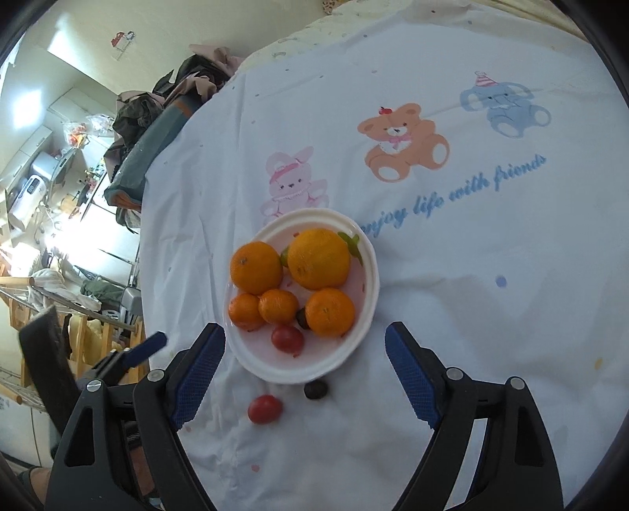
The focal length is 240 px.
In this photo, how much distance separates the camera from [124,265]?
2020mm

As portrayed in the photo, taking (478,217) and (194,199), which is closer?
(478,217)

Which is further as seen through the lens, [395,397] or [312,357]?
[312,357]

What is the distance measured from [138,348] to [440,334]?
0.932ft

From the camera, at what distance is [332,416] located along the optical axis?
0.633 feet

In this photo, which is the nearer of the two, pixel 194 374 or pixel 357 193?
pixel 194 374

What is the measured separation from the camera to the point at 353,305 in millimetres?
213

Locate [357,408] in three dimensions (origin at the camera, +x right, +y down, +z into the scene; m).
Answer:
(0.046, 0.129, 0.182)

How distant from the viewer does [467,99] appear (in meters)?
0.208

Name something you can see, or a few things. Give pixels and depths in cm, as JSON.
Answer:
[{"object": "cloth", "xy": [367, 419], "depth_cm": 17.1}]

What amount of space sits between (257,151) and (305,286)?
297 millimetres

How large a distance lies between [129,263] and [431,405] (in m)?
2.760

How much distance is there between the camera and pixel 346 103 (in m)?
0.331

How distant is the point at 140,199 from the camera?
45.8 centimetres

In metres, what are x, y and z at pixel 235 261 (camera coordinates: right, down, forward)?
(-0.079, 0.000, 0.268)

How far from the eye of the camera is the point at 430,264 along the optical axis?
0.194 meters

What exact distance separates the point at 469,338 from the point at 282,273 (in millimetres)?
209

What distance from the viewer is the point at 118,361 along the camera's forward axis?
17.0 centimetres
